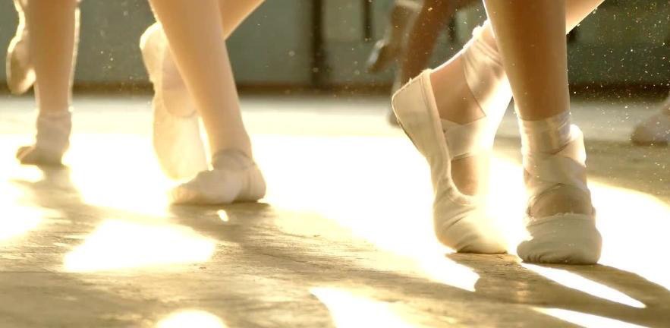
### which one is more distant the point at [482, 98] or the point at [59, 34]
the point at [59, 34]

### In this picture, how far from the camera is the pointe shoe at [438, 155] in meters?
about 2.01 m

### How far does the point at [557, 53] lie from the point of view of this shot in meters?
about 1.86 m

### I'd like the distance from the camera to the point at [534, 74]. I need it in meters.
about 1.86 m

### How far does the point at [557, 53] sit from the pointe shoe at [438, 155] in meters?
about 0.21 m

